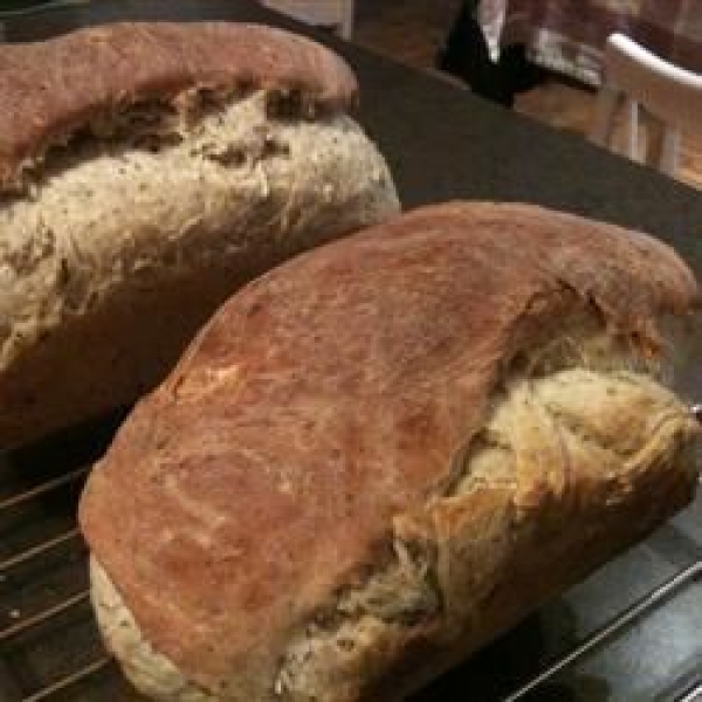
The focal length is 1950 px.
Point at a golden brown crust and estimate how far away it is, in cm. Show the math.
Position in the image: (343, 413)
Edges: (118, 586), (591, 221)
Apparent size = √((591 - 118)² + (586 - 221)²) = 597 px
Real size ≈ 19.0 cm
Distance = focal length × real size / apparent size = 1950 × 19.0 / 597 = 62.1 cm
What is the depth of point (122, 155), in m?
0.76
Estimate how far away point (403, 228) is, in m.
0.69
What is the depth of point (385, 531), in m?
0.59
